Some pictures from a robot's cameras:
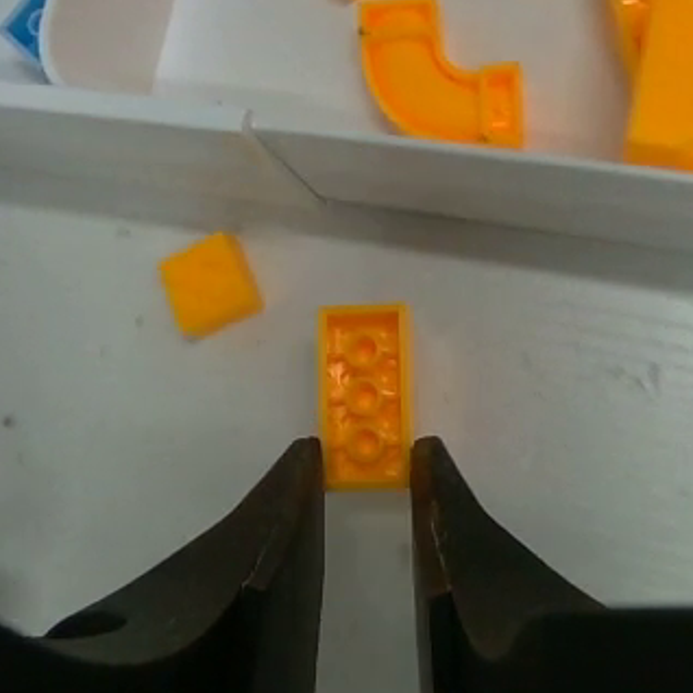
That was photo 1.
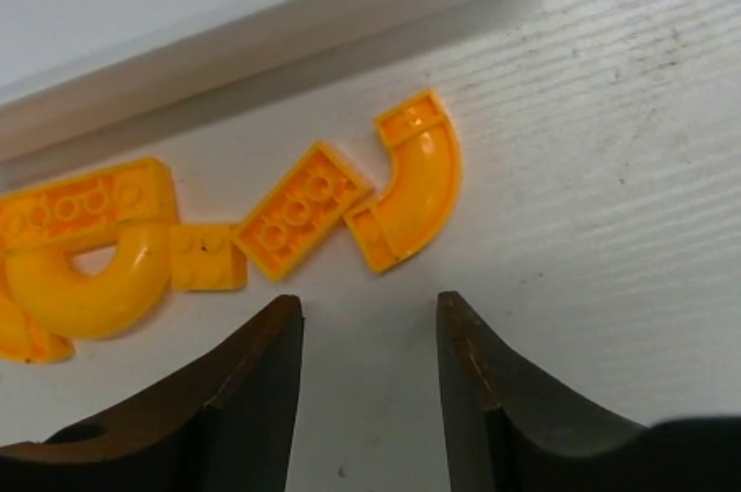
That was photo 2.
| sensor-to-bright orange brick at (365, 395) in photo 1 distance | 6.0 inches |
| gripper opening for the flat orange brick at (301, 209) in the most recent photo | 0.7 inches |
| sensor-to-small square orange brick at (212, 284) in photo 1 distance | 6.8 inches |
